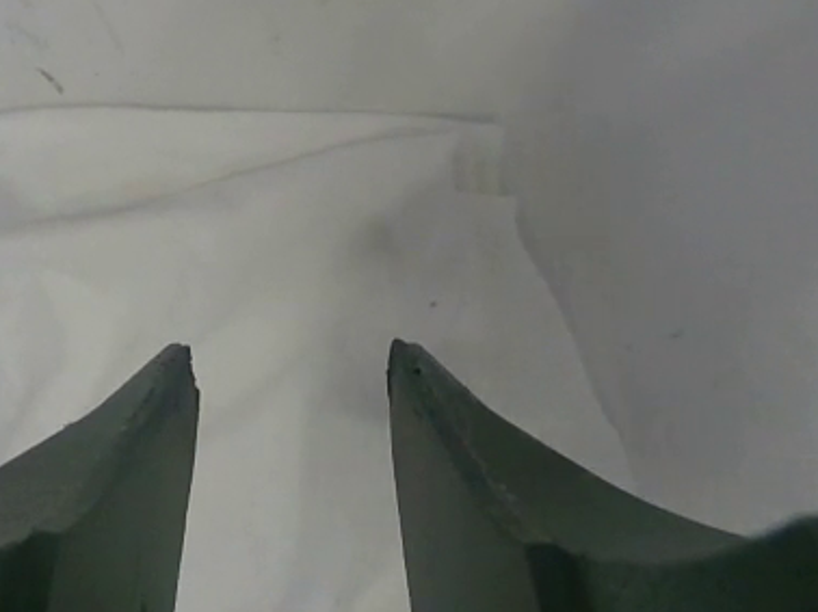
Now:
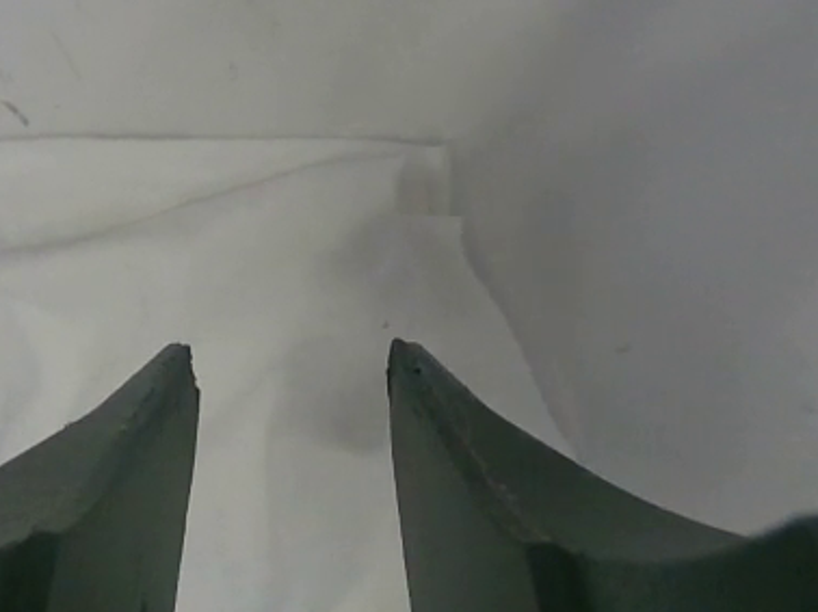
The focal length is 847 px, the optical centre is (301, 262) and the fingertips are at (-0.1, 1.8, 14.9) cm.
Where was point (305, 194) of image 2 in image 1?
[351, 169]
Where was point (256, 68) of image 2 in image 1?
[302, 40]
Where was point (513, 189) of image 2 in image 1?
[568, 169]
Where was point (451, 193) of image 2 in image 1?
[502, 172]
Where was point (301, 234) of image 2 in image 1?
[347, 210]
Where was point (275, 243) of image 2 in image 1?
[320, 219]
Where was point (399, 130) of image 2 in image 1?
[445, 108]
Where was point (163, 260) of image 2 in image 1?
[202, 234]
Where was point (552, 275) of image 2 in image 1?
[605, 258]
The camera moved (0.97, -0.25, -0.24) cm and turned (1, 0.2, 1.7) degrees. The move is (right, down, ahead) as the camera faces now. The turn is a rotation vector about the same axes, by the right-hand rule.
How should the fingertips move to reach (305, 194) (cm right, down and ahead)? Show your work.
Same point in image 1: (351, 169)
Lens distortion: small
With the camera's turn undone = (351, 169) rotated by (-1, -0.2, -1.7) degrees = (345, 183)
Disparity in x = 345 - 305 = 40 px
Pixels from centre = 345 - 301 = 44 px
Depth = (focal length · move right - pixels from centre · move ahead) / disparity = (847 · 0.97 - 44 · (-0.24)) / 40 = (821.59 - (-10.56)) / 40 = 832.15 / 40 = 20.8 cm
Right of the camera = (x - centre x) · depth / focal length = (305 - 301) · 20.8 / 847 = 0.1 cm
Down from the camera = (y - centre y) · depth / focal length = (194 - 262) · 20.8 / 847 = -1.7 cm
Offset = (right, down, depth) - fingertips = (0.1, -1.7, 20.8) - (-0.1, 1.8, 14.9) = (0.2, -3.5, 5.9) cm
If I closed now, would that point be between the fingertips? no
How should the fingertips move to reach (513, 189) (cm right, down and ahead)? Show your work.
Same point in image 1: (568, 169)
Lens distortion: small
With the camera's turn undone = (568, 169) rotated by (-1, -0.2, -1.7) degrees = (562, 176)
Disparity in x = 562 - 513 = 49 px
Pixels from centre = 562 - 301 = 261 px
Depth = (focal length · move right - pixels from centre · move ahead) / disparity = (847 · 0.97 - 261 · (-0.24)) / 49 = (821.59 - (-62.64)) / 49 = 884.23 / 49 = 18.0 cm
Right of the camera = (x - centre x) · depth / focal length = (513 - 301) · 18.0 / 847 = 4.5 cm
Down from the camera = (y - centre y) · depth / focal length = (189 - 262) · 18.0 / 847 = -1.6 cm
Offset = (right, down, depth) - fingertips = (4.5, -1.6, 18.0) - (-0.1, 1.8, 14.9) = (4.6, -3.4, 3.1) cm
If I closed now, would that point be between the fingertips? no
